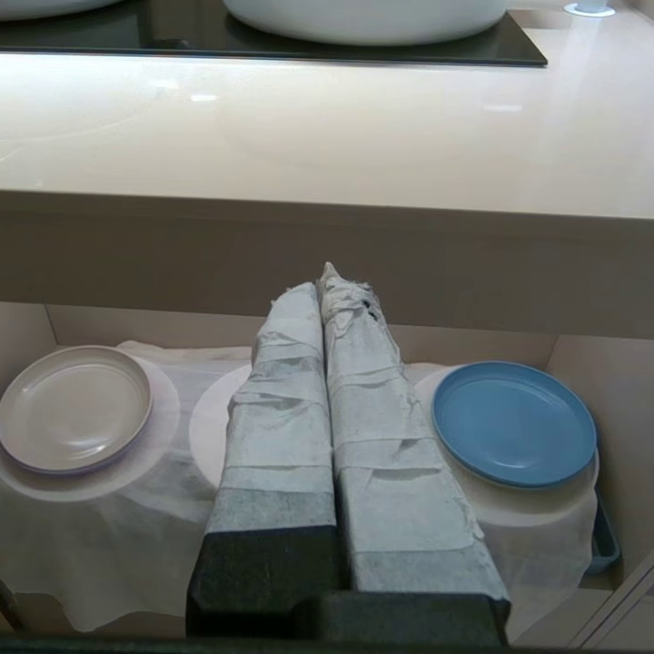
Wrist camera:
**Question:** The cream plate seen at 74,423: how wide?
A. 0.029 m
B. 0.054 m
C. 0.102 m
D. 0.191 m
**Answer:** D

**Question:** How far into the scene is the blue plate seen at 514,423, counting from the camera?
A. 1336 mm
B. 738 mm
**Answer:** B

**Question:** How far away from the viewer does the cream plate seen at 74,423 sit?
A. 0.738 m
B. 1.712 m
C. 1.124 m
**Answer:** A

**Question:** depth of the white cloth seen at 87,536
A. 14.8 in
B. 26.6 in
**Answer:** B

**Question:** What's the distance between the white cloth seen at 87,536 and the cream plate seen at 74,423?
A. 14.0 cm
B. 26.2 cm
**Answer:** A

